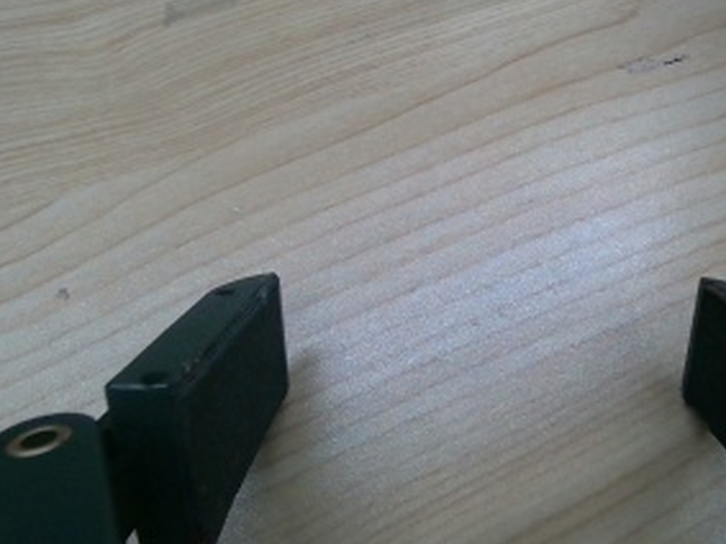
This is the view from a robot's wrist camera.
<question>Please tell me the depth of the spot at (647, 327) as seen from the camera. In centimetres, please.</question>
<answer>12.4 cm</answer>
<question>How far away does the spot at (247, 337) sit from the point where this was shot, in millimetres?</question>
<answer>86 mm</answer>
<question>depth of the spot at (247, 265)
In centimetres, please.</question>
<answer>14.3 cm</answer>
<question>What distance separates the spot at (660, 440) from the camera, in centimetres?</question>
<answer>10.1 cm</answer>
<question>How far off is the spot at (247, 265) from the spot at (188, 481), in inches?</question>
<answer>3.1 in</answer>
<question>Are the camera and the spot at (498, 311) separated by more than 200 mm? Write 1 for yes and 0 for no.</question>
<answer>0</answer>
